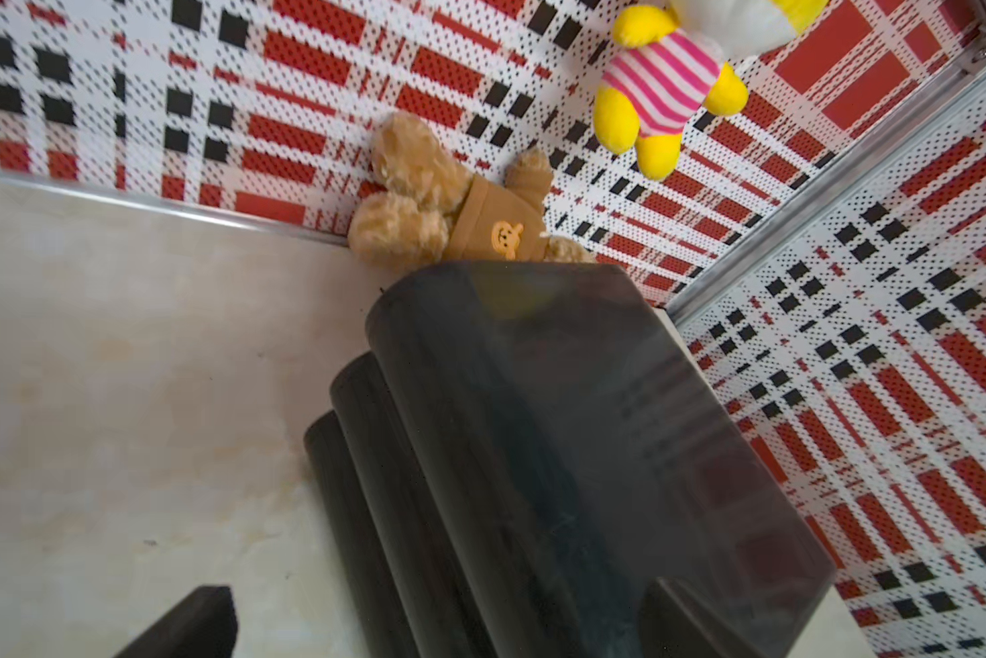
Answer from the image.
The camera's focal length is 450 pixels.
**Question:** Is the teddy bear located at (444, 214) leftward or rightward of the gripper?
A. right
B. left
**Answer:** A

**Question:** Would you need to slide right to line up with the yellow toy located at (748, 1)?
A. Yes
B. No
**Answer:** A

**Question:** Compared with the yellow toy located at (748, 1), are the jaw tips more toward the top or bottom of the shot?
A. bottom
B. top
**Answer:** A

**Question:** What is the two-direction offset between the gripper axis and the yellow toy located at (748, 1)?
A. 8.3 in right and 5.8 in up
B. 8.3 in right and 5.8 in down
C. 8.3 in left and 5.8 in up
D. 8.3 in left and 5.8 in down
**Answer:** A

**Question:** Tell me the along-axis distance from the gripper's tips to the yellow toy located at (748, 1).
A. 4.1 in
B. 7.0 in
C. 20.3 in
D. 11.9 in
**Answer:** D

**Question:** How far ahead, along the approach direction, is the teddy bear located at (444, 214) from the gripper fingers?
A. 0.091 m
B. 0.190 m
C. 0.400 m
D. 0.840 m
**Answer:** C

